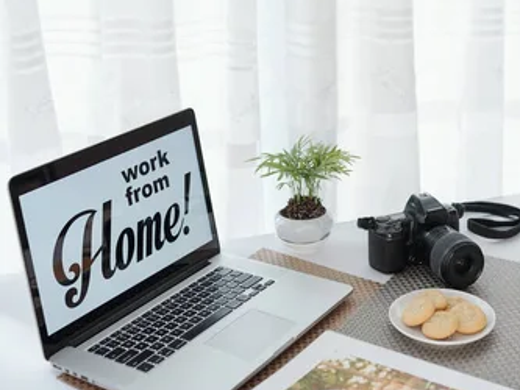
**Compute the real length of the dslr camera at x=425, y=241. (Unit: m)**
0.15

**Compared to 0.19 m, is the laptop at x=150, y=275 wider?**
Yep.

